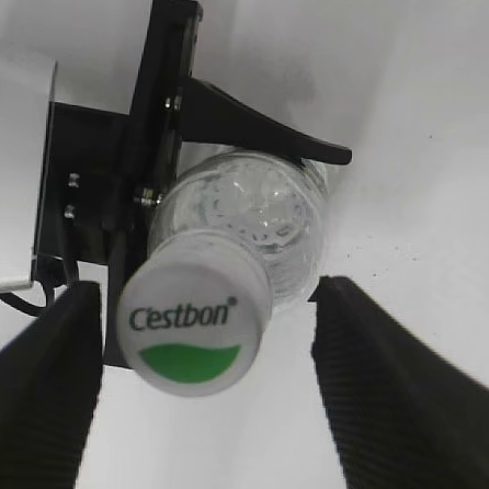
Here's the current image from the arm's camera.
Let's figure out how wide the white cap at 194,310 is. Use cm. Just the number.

2

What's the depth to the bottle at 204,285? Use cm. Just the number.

8

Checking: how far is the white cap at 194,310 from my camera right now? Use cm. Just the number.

8

